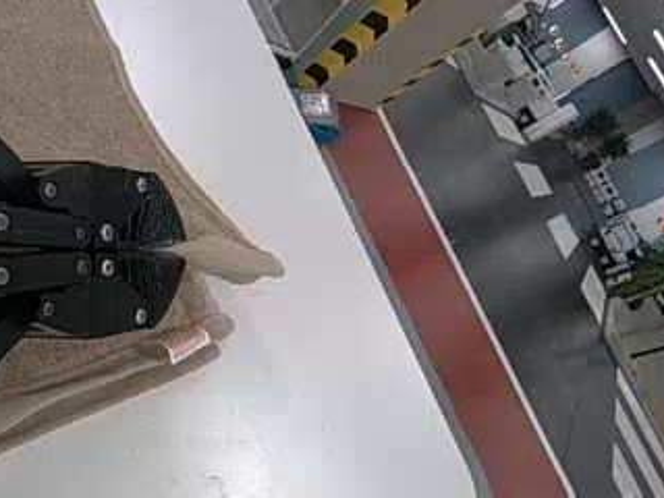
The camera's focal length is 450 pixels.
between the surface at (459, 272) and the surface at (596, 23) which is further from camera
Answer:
surface at (596, 23)
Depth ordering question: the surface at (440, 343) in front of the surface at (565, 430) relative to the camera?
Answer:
Yes.
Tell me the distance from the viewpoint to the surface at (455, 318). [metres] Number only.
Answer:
2.59
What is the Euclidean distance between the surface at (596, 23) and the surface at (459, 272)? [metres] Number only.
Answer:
9.85
